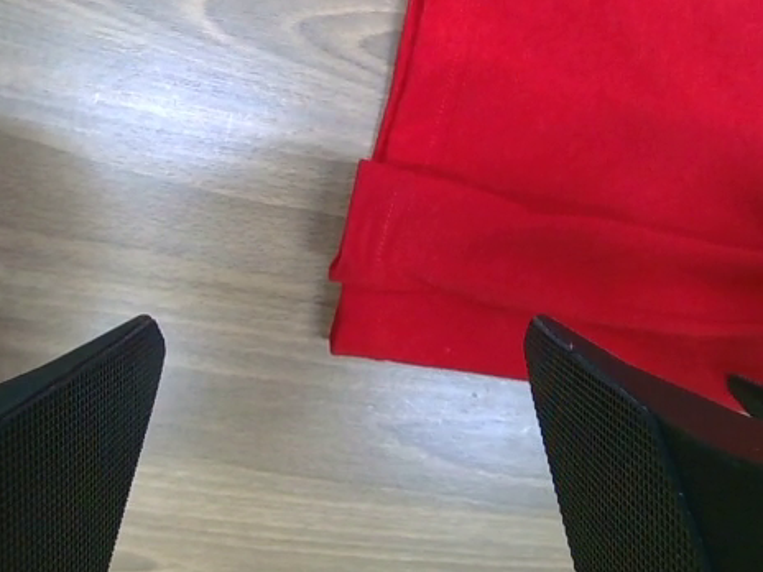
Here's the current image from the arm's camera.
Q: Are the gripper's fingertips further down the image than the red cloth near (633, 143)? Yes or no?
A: Yes.
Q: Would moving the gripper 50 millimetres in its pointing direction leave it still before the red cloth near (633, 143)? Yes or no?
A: yes
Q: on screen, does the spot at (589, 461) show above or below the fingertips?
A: In the photo, the spot at (589, 461) is below the fingertips.
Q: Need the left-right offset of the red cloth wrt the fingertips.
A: 115 millimetres to the right or so.
